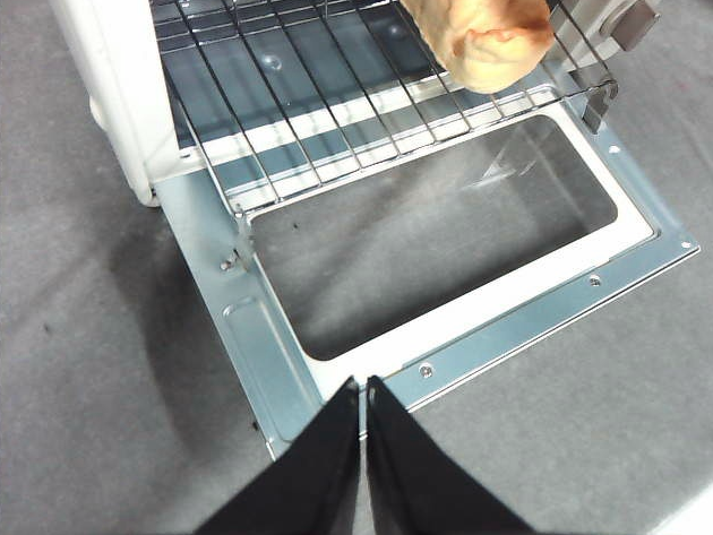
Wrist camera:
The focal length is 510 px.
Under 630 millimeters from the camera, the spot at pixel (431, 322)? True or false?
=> True
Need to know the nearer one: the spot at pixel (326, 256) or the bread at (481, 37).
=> The bread at (481, 37)
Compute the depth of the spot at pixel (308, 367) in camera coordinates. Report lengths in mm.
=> 249 millimeters
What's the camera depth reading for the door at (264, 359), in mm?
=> 246 millimeters
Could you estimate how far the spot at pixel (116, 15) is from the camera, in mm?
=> 171 millimeters
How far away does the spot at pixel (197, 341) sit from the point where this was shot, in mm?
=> 287 millimeters
